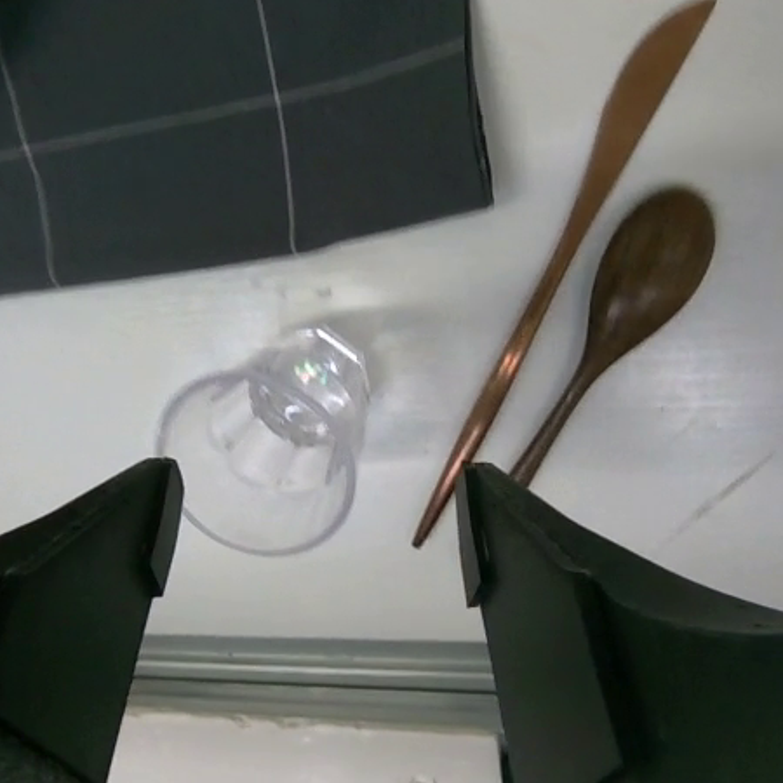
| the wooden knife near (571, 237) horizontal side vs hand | right |
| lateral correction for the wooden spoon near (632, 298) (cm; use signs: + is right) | +9.9 |
